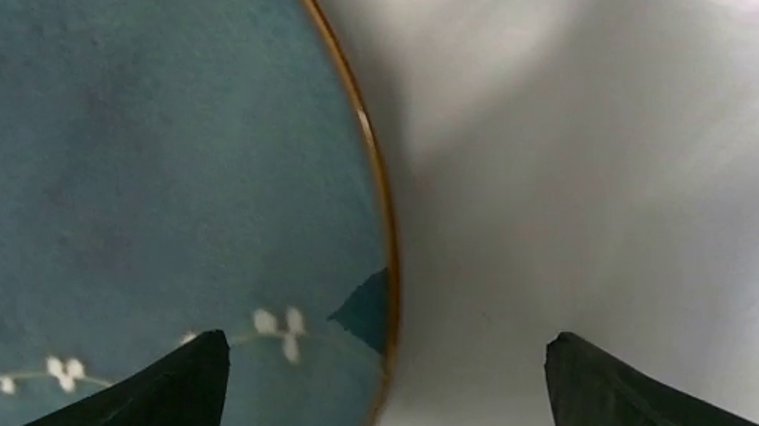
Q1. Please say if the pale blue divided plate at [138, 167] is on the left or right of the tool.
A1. Left

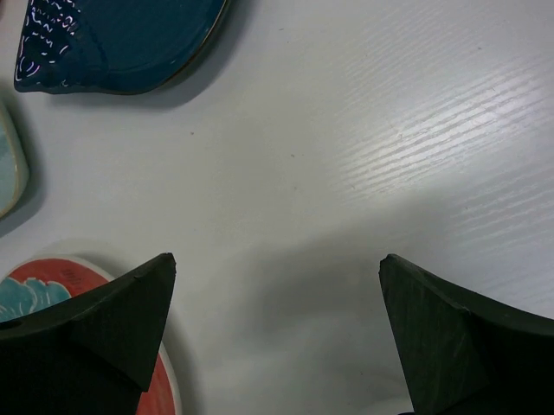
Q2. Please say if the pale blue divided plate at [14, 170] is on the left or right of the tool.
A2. Left

